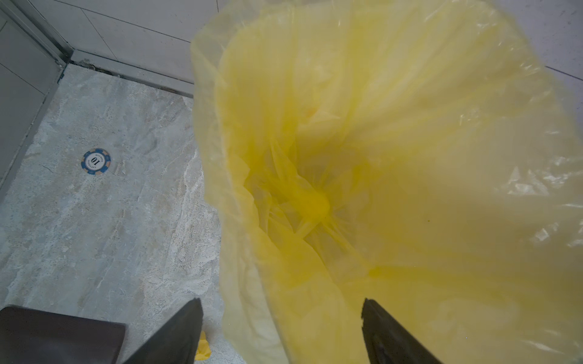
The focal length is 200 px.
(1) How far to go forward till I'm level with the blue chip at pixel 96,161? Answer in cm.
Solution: 25.6
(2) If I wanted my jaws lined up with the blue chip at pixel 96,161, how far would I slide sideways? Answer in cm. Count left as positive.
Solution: 29.3
